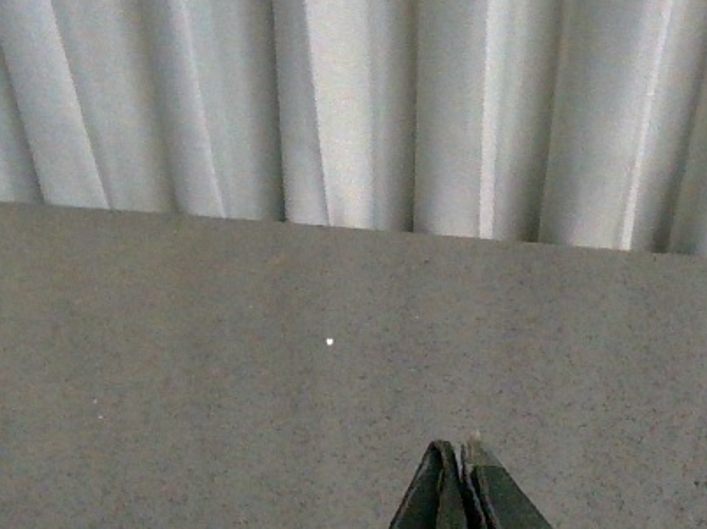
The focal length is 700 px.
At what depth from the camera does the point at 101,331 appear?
0.584 m

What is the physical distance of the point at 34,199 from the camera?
32.78 inches

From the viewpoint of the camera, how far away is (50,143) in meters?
0.756

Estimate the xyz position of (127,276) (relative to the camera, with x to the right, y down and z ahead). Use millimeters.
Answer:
(-211, 12, 670)

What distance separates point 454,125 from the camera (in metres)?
0.664

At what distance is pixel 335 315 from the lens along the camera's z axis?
1.969 feet

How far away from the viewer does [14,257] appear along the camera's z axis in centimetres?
71.1

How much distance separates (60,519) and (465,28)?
0.489 meters

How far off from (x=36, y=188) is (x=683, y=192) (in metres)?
0.696

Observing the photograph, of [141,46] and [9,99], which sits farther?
[9,99]

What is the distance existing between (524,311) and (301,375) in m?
0.206

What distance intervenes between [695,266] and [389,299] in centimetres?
30.6

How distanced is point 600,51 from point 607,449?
0.356m

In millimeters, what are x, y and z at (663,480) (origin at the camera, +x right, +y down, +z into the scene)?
(192, 133, 414)

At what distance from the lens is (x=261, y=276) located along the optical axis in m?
0.666

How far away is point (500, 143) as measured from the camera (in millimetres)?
689

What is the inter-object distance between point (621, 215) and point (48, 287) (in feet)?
1.805

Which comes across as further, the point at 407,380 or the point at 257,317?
the point at 257,317

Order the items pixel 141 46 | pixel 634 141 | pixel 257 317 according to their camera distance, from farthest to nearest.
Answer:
pixel 141 46 > pixel 634 141 > pixel 257 317

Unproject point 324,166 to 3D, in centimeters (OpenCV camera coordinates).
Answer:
(-2.7, -9.5, 69.9)

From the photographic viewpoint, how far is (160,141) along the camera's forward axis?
29.85 inches

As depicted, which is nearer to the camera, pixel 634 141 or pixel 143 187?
pixel 634 141

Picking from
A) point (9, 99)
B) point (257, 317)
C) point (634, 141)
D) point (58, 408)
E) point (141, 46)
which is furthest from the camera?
point (9, 99)
